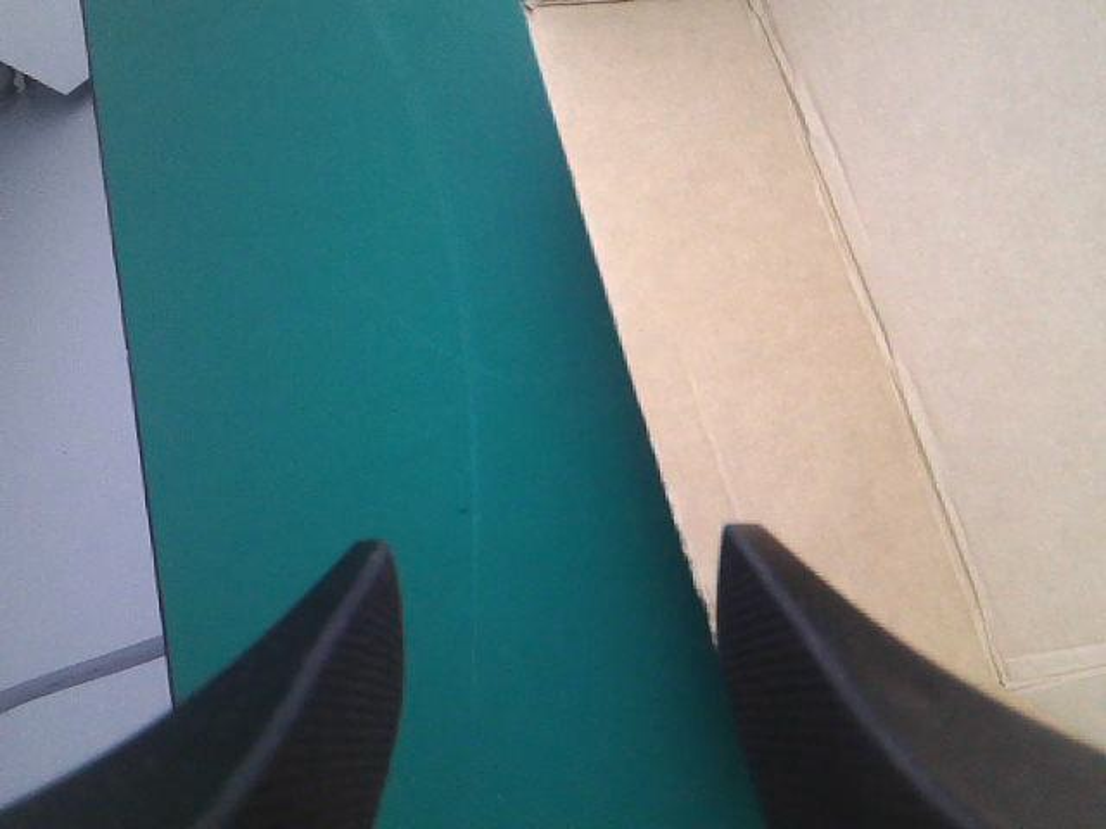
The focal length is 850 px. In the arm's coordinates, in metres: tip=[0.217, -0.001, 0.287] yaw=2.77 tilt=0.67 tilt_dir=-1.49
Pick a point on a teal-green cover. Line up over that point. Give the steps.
Teal-green cover: pixel (348, 259)
Spot straight below the gripper: (747, 573)
Error right in the picture: about -0.181 m
Error up in the picture: about 0.155 m
Picture right, in the arm's axes = (cos(yaw), sin(yaw)) = (cos(2.77), sin(2.77)) = (-0.932, 0.363)
Picture up, in the arm's axes = (-sin(yaw), cos(yaw)) = (-0.363, -0.932)
Move = error right * picture right + error up * picture up = -0.181 * (-0.932, 0.363) + 0.155 * (-0.363, -0.932) = (0.112, -0.210) m
Goal = tip + move = (0.217, -0.001) + (0.112, -0.210) = (0.329, -0.211) m
Distance to move = sqrt(0.112^2 + (-0.210)^2) = 0.238 m
Lined up already (within 0.02 m)? 0.238 >= 0.02, so no
